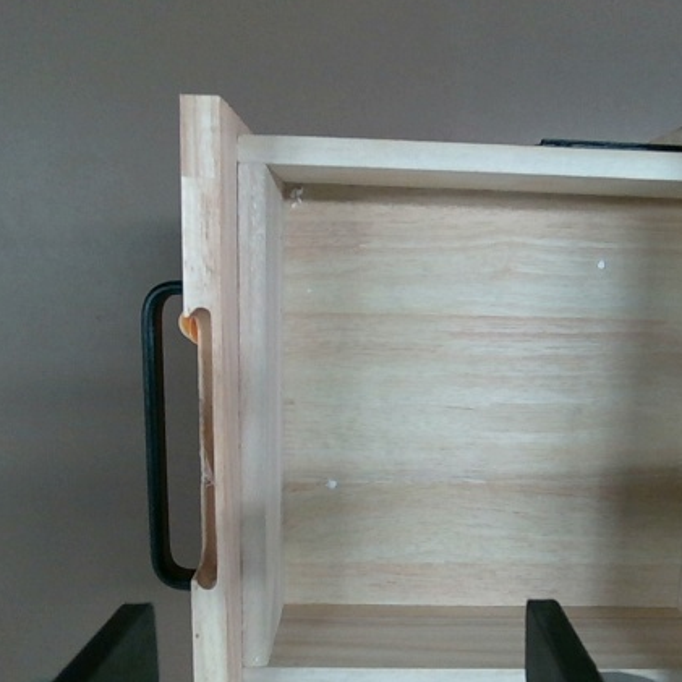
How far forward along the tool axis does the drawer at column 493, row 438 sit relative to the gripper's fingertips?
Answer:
Approximately 22.5 centimeters.
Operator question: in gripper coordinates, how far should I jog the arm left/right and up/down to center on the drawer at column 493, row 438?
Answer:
8.1 centimeters right / 2.1 centimeters down.
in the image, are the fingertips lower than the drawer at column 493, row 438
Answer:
Yes.
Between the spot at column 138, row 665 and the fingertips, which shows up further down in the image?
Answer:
The spot at column 138, row 665.
